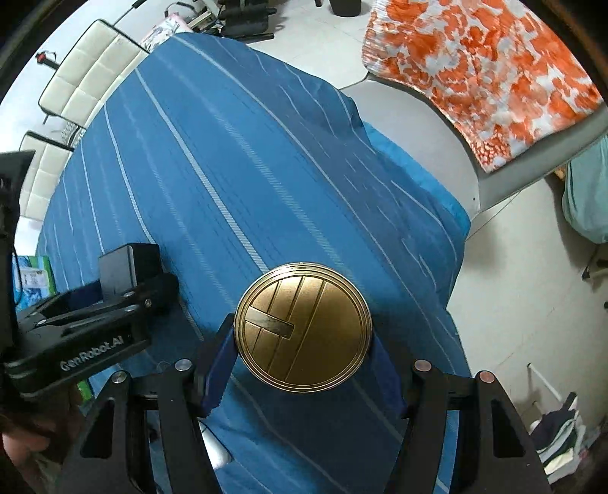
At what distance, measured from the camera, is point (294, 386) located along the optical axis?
9.5 centimetres

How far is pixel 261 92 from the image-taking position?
14.6 centimetres

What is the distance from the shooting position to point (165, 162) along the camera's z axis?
0.149 meters

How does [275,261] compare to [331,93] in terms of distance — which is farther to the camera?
[331,93]

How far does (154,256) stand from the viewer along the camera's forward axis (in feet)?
0.464

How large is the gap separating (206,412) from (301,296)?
61 millimetres

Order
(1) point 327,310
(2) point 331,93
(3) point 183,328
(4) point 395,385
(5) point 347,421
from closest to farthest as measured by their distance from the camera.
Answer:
(4) point 395,385
(1) point 327,310
(5) point 347,421
(3) point 183,328
(2) point 331,93

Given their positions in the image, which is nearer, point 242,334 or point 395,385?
point 395,385

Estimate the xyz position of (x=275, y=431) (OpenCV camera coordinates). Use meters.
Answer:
(-0.019, 0.122, 0.129)

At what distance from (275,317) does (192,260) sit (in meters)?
0.076

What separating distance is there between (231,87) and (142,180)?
10.4 cm

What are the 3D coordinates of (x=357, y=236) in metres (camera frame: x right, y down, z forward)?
(0.029, -0.011, 0.121)

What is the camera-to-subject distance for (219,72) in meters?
0.143

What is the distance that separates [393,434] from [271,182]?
18.0cm

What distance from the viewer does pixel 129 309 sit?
0.296 ft

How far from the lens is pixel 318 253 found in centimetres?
12.3

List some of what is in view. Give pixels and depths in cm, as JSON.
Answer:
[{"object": "round gold tin", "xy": [302, 329], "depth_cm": 9.8}, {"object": "block", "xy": [127, 264], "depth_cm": 12.4}, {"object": "blue striped cloth", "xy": [228, 171], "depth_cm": 13.6}]

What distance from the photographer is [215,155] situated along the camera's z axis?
139 mm
